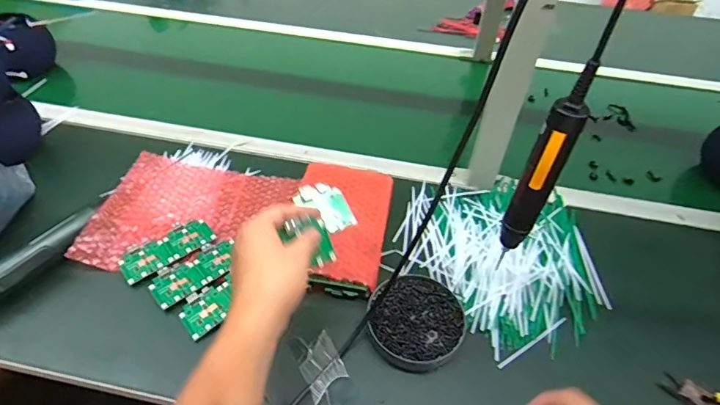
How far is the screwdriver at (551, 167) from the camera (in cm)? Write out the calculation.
Opposite edges: (598, 61), (503, 253)
Actual span across the line of sight ≈ 20.9 cm
Span in the image = √((598 - 503)² + (253 - 61)²) = 214 px
Focal length ≈ 440 px
Depth = focal length × actual span / span in the image = 440 × 20.9 / 214 = 43.0 cm
